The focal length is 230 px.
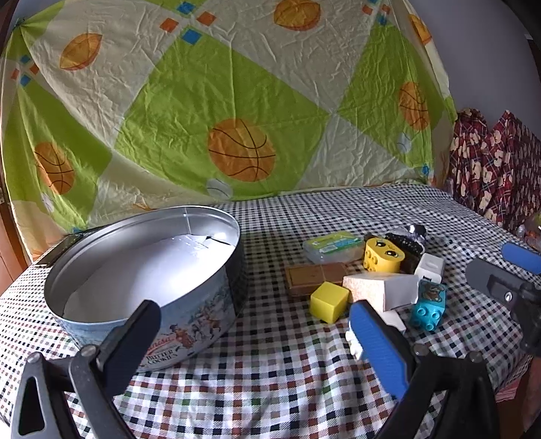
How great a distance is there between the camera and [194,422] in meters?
0.11

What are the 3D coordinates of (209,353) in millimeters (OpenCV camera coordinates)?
(-53, 118, 170)

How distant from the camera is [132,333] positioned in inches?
2.81

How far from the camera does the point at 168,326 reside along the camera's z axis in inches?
5.69

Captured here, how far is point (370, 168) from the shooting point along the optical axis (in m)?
0.59

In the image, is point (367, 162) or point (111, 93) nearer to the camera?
point (111, 93)

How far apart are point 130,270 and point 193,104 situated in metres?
0.37

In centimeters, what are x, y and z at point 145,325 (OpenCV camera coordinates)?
(-5.6, 4.7, 8.3)

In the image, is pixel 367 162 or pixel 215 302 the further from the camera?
pixel 367 162

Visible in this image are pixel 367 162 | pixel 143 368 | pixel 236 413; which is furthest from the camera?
pixel 367 162

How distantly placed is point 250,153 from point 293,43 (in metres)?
0.31

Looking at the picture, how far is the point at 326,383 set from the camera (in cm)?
13.7

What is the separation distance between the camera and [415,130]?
1.865ft

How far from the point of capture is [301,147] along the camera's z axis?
54.0 centimetres

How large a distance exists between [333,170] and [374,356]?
55.3 centimetres

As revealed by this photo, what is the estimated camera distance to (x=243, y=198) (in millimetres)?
575

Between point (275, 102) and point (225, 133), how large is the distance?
0.452ft

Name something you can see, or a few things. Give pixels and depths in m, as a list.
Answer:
- round butter-cookie tin (201, 306): 0.165 m
- white carton (380, 289): 0.158 m
- blue toy brick (429, 305): 0.162 m
- yellow cube (329, 301): 0.195 m
- basketball-print sheet (224, 94): 0.451 m
- yellow face brick (383, 256): 0.245 m
